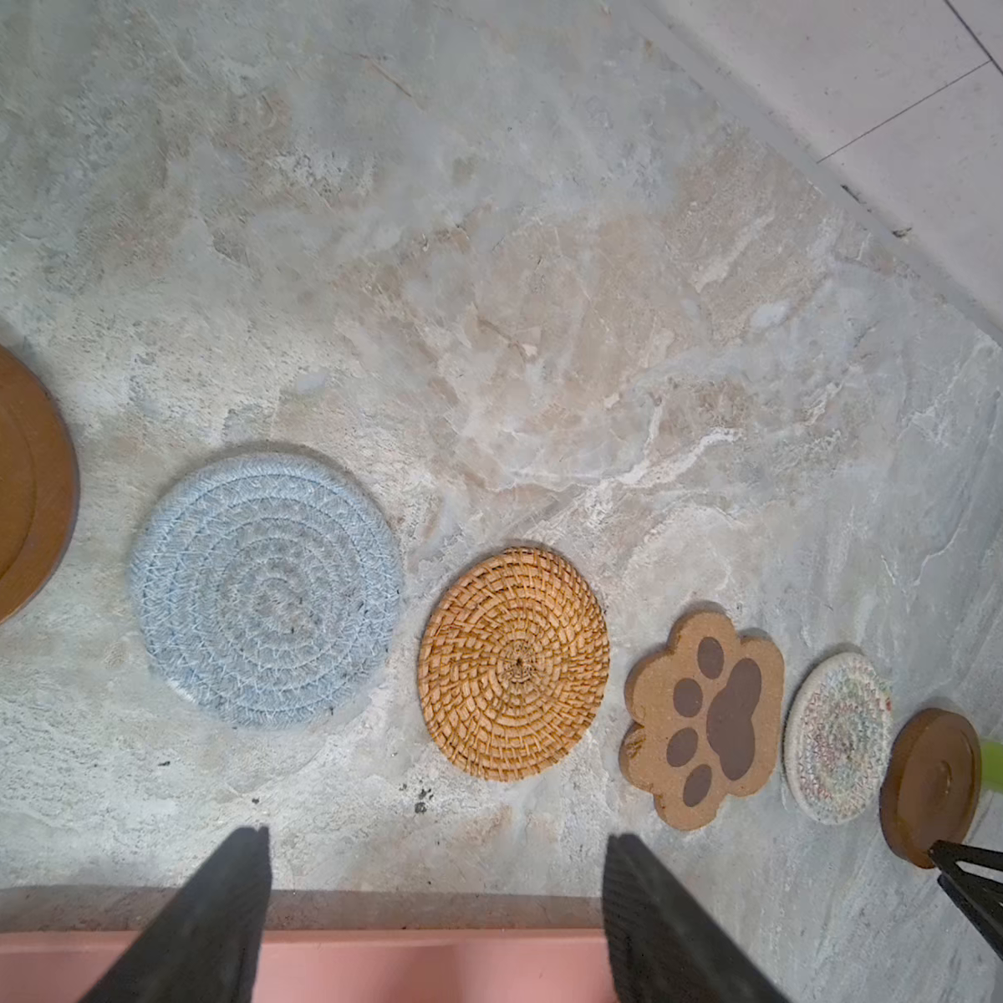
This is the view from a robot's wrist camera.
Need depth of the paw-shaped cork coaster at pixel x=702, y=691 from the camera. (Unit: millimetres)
Roughly 318 millimetres from the viewpoint.

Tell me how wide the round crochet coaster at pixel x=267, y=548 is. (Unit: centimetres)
About 10.3 centimetres.

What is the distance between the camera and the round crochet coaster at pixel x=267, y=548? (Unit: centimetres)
Depth: 22.4 centimetres.

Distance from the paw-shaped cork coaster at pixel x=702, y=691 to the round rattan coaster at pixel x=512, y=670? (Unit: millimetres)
~125 millimetres

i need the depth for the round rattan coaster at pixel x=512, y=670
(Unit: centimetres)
27.1 centimetres from the camera.

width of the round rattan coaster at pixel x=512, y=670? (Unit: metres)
0.102 metres

